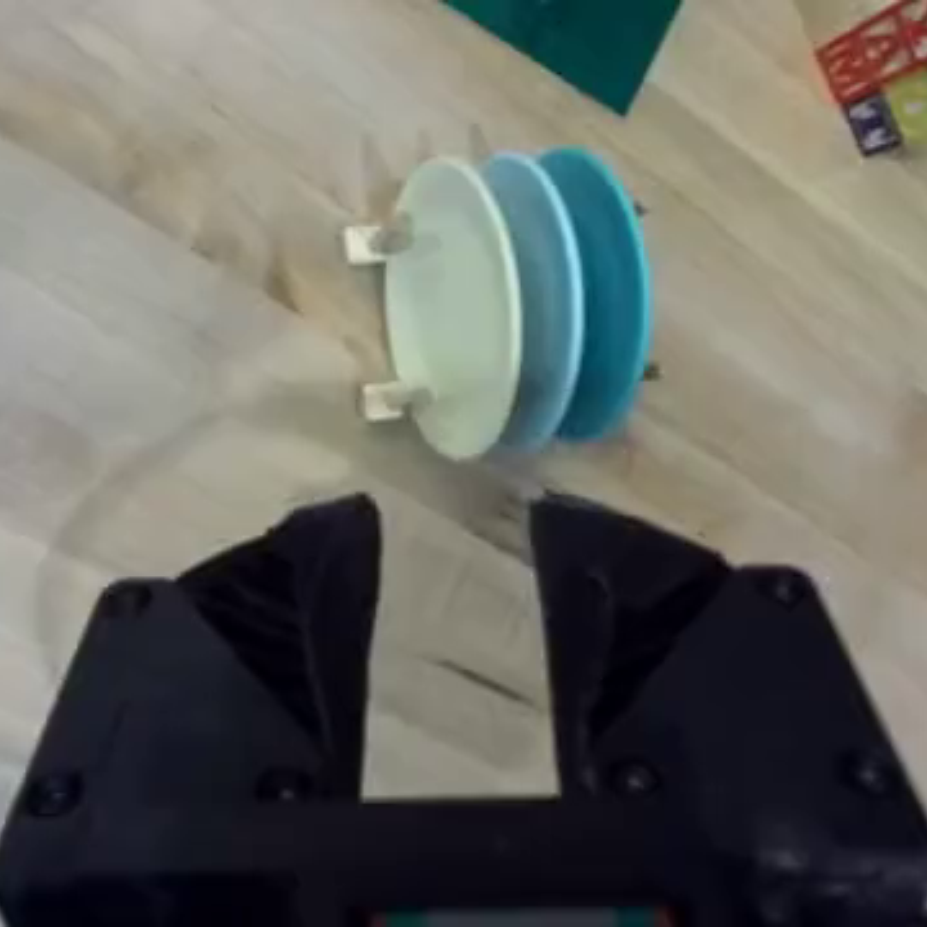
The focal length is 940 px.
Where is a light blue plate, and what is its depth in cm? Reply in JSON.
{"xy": [534, 294], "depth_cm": 32.5}
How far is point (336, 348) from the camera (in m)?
0.41
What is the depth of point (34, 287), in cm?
38.2
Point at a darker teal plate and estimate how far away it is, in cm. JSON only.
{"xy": [596, 279], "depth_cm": 32.2}
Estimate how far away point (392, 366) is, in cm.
41.9
